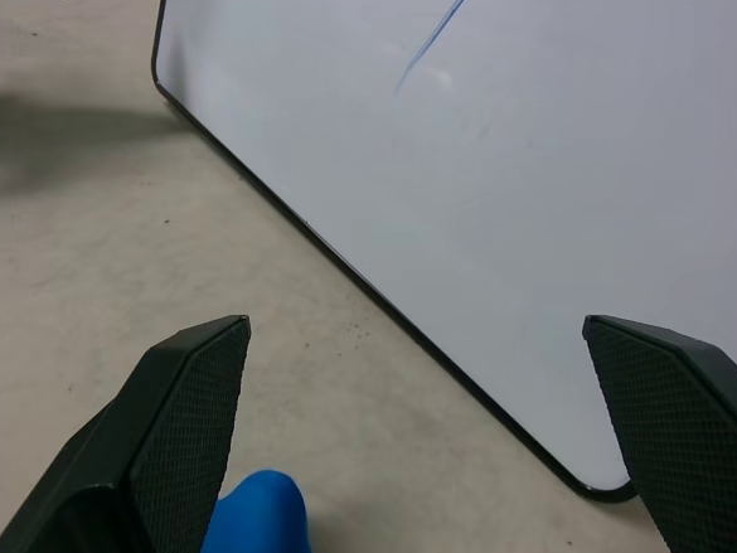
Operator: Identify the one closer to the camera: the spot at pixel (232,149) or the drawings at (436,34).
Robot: drawings at (436,34)
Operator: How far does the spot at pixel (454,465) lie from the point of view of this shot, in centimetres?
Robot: 16.3
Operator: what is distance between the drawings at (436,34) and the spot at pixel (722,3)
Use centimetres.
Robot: 8.2
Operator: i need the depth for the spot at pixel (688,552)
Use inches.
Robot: 2.8
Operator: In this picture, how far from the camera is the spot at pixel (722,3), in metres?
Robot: 0.127
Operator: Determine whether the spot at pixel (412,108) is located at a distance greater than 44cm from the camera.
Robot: No
